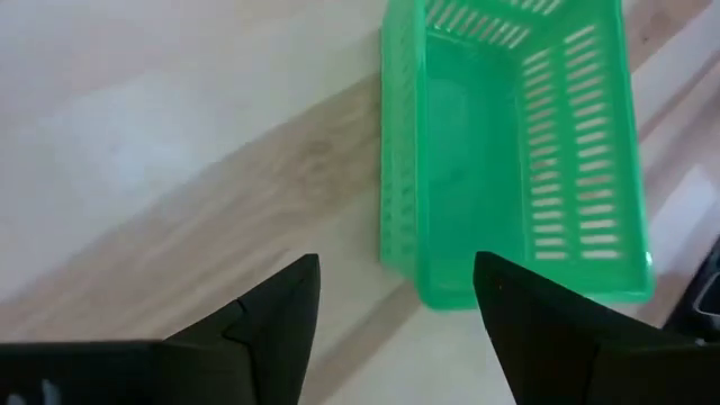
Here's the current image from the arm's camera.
fingertip-to-green basket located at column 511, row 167 distance: 13.3 cm
